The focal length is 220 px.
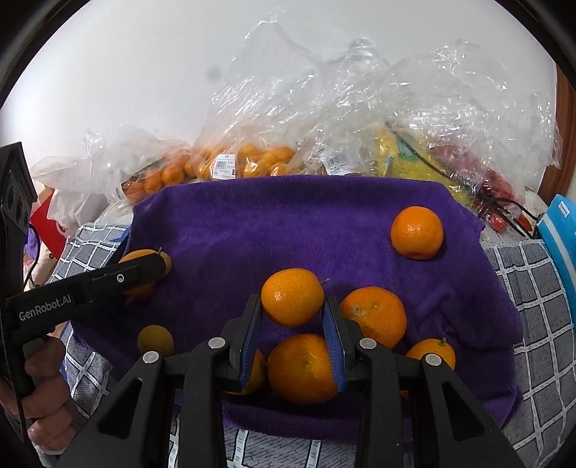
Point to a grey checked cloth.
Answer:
(540, 288)

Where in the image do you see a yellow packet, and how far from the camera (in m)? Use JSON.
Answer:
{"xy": [403, 158], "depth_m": 0.210}

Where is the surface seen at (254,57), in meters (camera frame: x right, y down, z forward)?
(-0.047, -0.234, 0.200)

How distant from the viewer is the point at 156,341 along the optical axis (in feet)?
0.390

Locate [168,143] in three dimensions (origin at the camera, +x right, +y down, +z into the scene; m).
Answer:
(-0.206, -0.169, 0.300)

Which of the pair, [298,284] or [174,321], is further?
[174,321]

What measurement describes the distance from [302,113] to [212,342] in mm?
280

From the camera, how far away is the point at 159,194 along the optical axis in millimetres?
240

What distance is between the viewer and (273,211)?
0.741 ft

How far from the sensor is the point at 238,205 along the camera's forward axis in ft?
0.769

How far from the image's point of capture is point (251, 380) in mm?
95

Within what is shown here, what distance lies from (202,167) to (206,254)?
0.184 metres

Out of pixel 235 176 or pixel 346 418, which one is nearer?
pixel 346 418

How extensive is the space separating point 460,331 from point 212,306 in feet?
0.585

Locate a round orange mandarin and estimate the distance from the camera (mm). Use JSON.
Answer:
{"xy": [292, 297], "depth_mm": 105}

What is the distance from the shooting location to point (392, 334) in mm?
100

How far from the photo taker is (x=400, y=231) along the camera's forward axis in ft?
0.502

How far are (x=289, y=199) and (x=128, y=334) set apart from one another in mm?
203

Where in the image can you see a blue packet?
(562, 230)

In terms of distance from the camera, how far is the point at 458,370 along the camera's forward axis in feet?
0.297
